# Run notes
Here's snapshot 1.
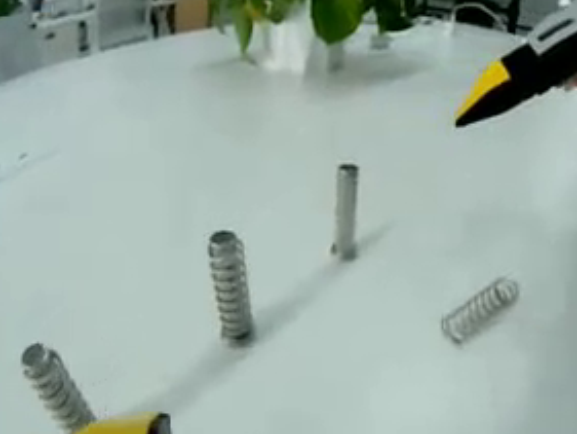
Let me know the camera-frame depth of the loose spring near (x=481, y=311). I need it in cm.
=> 20.5
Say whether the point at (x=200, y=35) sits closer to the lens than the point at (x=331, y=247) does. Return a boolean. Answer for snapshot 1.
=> false
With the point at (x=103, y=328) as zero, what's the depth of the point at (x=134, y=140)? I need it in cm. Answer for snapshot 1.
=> 22.5
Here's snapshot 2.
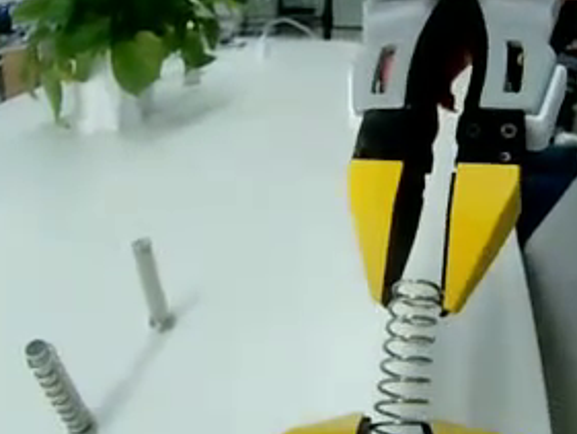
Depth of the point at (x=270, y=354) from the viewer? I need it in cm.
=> 23.7
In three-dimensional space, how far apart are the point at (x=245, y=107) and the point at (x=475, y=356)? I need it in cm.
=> 58.6
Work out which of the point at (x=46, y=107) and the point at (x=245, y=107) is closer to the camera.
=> point at (x=245, y=107)
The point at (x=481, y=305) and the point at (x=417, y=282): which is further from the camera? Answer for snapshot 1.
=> point at (x=417, y=282)
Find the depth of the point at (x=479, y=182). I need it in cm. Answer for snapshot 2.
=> 12.6
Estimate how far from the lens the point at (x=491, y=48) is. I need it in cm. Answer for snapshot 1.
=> 103.1
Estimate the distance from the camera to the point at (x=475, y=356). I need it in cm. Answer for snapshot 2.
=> 22.2
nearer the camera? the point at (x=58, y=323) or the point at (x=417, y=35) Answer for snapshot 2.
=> point at (x=417, y=35)
